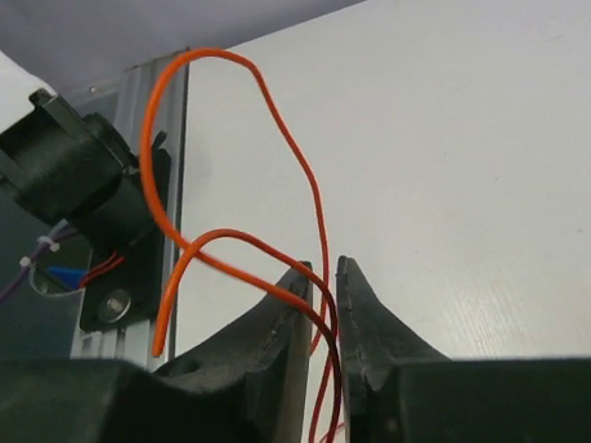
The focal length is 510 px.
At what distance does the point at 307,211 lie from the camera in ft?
1.464

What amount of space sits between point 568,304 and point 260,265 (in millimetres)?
235

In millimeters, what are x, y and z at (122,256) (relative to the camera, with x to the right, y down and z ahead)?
(-154, 31, 473)

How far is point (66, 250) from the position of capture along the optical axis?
20.72 inches

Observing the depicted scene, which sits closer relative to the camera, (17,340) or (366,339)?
(366,339)

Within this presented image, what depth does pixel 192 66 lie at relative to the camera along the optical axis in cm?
65.4

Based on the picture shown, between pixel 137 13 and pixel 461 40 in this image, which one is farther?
pixel 137 13

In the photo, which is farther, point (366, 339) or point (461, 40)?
point (461, 40)

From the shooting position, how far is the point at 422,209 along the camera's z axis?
0.406 meters

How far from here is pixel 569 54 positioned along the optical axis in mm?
450

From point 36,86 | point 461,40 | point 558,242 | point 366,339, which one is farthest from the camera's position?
point 461,40

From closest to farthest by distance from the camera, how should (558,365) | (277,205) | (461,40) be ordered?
(558,365), (277,205), (461,40)

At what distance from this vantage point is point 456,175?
41.4cm

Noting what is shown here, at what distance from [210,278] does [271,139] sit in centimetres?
16.0

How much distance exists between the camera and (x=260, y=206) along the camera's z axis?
46.8cm

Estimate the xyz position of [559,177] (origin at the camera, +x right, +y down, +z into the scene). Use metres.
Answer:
(0.207, -0.035, 0.379)

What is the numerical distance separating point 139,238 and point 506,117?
347mm

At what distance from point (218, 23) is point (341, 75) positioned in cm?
20.5

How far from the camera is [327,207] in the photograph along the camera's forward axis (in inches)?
17.33

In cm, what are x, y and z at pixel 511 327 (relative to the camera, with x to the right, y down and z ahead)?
(14.3, 7.0, 32.6)

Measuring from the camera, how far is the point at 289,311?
0.120 metres

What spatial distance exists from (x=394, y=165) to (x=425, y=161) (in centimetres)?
2.7

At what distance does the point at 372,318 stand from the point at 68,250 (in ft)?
1.602
